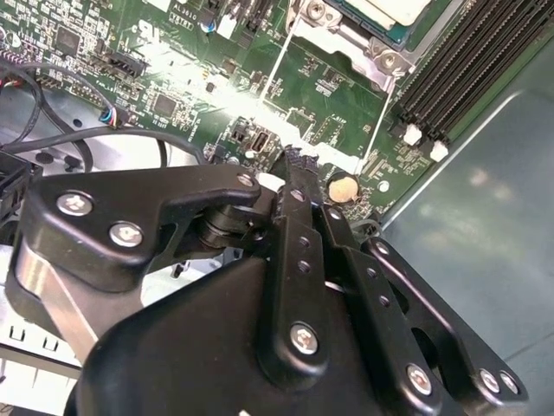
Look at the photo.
Give me the depth of pixel (515,294).
A. 51cm
B. 27cm
B. 27cm
Depth estimate for pixel (534,22), please.
A. 30cm
B. 53cm
C. 17cm
C. 17cm
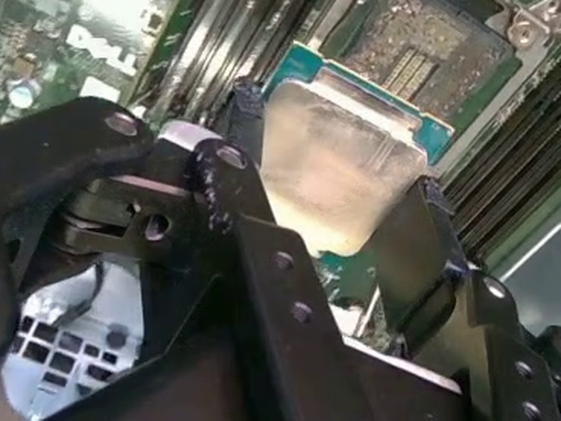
Give me the depth of pixel (517,329).
A. 20cm
B. 11cm
B. 11cm
Depth estimate for pixel (365,280), please.
A. 42cm
B. 63cm
C. 19cm
D. 28cm
D. 28cm
